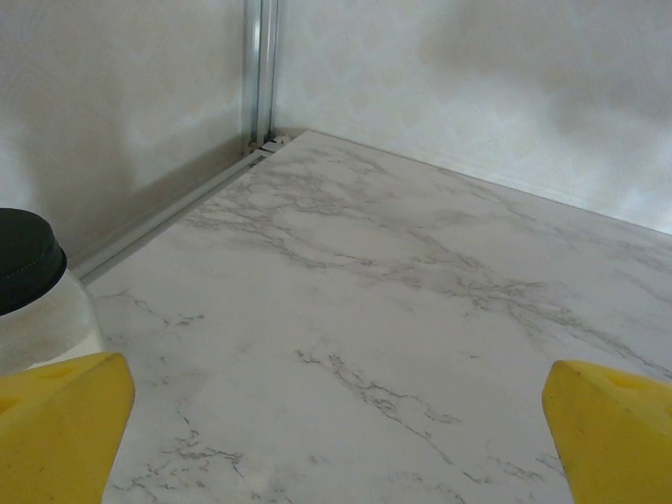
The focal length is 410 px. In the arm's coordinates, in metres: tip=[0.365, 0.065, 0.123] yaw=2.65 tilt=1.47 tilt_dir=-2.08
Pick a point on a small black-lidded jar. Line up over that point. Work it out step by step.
Small black-lidded jar: at (28, 289)
Spot straight below the gripper: below the picture
Offset right in the picture ≈ -0.097 m
Offset up in the picture ≈ 0.035 m
Picture right, in the arm's axes = (cos(yaw), sin(yaw)) = (cos(2.65), sin(2.65)) = (-0.882, 0.472)
Picture up, in the arm's axes = (-sin(yaw), cos(yaw)) = (-0.472, -0.882)
Move = offset right × picture right + offset up × picture up = -0.097 × (-0.882, 0.472) + 0.035 × (-0.472, -0.882) = (0.069, -0.077) m
Target = tip + move = (0.365, 0.065) + (0.069, -0.077) = (0.434, -0.012) m
Distance to move = √(0.069² + (-0.077)²) = 0.103 m
Lined up before the move (within 0.02 m)? 0.103 ≥ 0.02, so no
